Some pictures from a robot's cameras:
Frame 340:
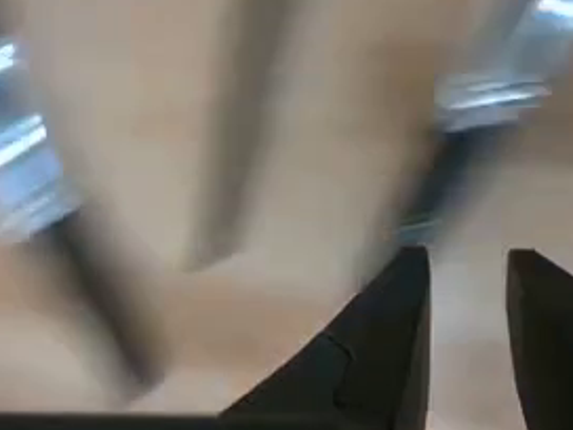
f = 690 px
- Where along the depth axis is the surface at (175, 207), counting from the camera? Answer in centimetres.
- 18.1 centimetres.
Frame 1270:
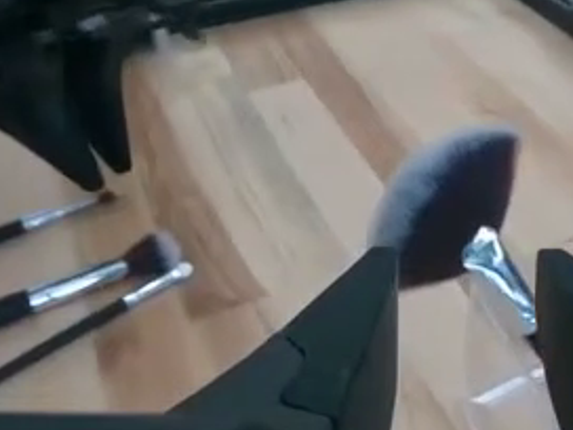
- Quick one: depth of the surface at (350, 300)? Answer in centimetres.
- 8.6 centimetres.
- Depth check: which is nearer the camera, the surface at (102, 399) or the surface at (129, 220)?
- The surface at (102, 399).
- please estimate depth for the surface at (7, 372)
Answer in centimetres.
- 33.6 centimetres.
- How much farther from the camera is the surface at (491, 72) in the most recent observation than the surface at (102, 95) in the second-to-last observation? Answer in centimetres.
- 32.9 centimetres.
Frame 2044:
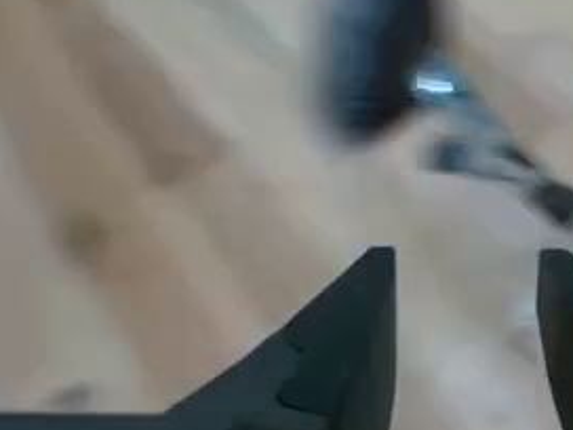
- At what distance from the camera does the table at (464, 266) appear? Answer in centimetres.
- 26.6 centimetres.
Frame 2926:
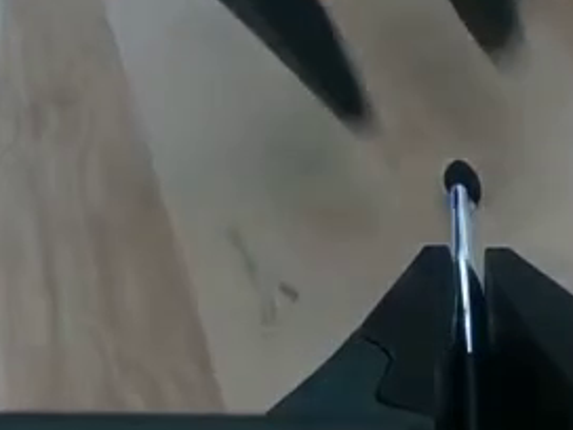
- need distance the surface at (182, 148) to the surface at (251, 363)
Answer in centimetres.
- 5.5 centimetres.
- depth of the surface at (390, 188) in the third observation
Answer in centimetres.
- 28.5 centimetres.
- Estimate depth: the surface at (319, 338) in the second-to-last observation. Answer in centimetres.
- 7.6 centimetres.
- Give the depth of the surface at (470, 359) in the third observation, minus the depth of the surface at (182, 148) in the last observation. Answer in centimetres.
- 10.2 centimetres.
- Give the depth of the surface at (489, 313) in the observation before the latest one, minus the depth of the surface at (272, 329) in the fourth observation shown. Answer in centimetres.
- 14.4 centimetres.
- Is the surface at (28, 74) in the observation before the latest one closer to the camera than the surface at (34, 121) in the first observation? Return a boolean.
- False
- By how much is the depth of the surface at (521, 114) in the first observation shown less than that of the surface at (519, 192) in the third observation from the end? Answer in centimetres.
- 26.7 centimetres.
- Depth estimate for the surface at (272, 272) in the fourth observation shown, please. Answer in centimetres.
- 11.9 centimetres.
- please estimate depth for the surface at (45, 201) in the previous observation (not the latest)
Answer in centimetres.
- 30.9 centimetres.
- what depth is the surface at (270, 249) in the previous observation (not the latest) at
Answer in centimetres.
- 28.3 centimetres.
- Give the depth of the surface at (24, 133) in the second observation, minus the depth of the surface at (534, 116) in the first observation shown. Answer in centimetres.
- 22.7 centimetres.
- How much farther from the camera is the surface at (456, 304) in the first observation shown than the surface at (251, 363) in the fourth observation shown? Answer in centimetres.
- 5.6 centimetres.
